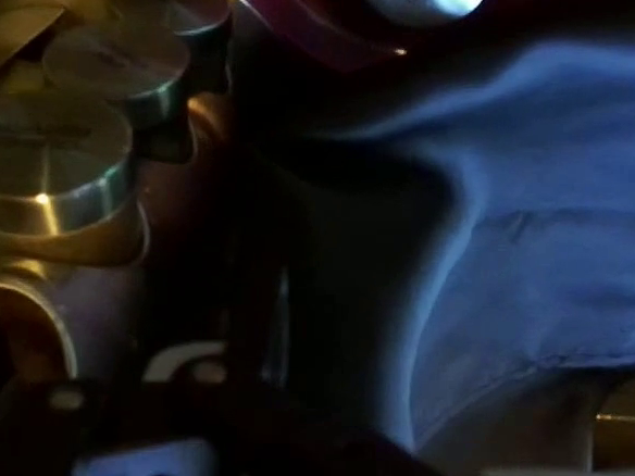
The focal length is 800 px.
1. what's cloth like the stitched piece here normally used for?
clothing, covering or wiping things
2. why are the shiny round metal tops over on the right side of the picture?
they're actually on the left
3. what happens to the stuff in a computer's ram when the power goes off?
it's normally lost, since ram needs power to hold data.
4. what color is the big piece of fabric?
the fabric is blue.
5. Which object has the greater depth, the spot at (196, 46) or the spot at (570, 166)?
The spot at (570, 166).
